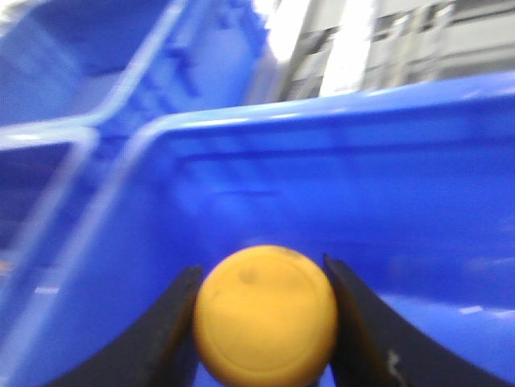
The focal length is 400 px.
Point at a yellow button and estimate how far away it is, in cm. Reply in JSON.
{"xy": [265, 314], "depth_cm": 9.4}
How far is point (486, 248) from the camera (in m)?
0.293
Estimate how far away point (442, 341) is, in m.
0.276
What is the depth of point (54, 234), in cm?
27.9
